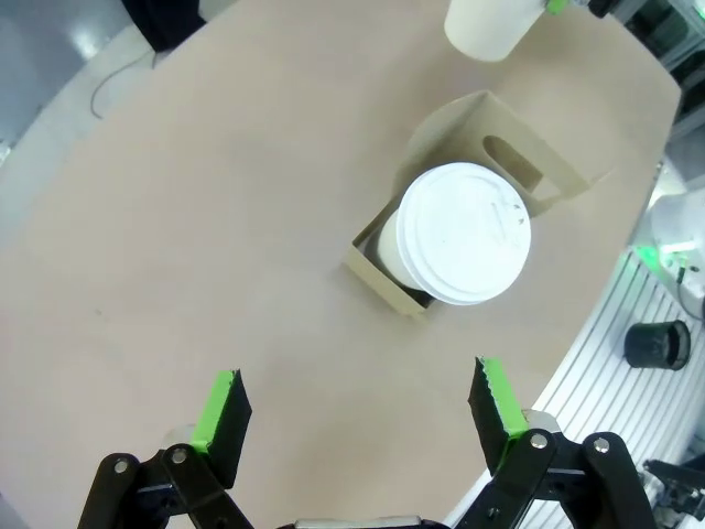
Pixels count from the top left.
From this vantage point, how far off is the point at x=57, y=498 (millimetres)? Digits only.
Answer:
331
How far apart are the point at x=690, y=310 and the point at x=303, y=377 in real space, point to point (millimetres)? Digits only.
Answer:
767
What's the range from the camera to the point at x=690, y=310 (millimetres)? Digits only.
Answer:
599
What's the camera's distance to the point at x=141, y=182 (millimetres)? Digits only.
Answer:
400
how far is it the point at x=529, y=312 to the point at x=141, y=182
I need it in millimetres. Digits only.
Answer:
461
How far back from the lens is the point at x=226, y=355 (millimetres)? Digits only.
Answer:
382
From the viewpoint of this shot, is the point at x=303, y=377 under 550 millimetres away? Reply YES or NO.
Answer:
YES
